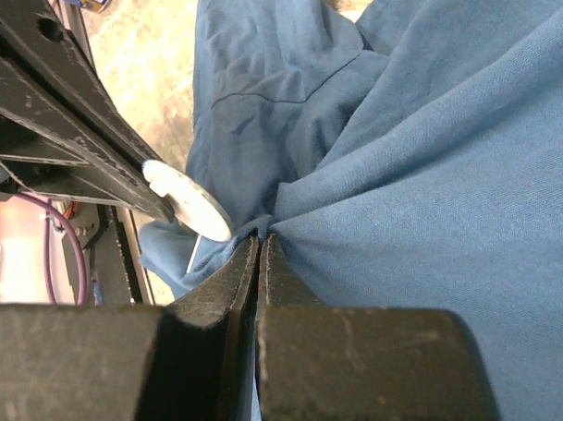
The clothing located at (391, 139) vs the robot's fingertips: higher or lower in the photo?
higher
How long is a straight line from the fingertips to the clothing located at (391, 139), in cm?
6.7 centimeters
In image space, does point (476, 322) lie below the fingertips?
yes
